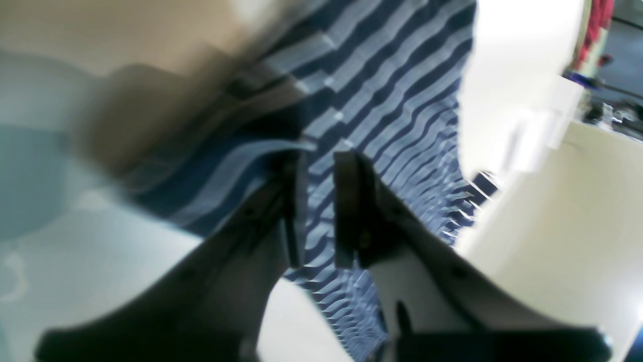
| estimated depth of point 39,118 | 9.2 centimetres. |
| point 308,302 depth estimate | 27.9 centimetres. |
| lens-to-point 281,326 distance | 26.6 centimetres. |
